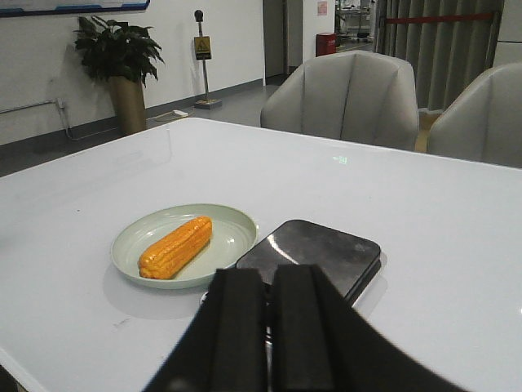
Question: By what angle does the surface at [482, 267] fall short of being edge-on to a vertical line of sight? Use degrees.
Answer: 90

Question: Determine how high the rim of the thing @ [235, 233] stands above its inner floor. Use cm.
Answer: 2.3

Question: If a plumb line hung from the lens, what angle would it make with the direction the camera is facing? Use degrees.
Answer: 64

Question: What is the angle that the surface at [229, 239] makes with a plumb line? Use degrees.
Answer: 86

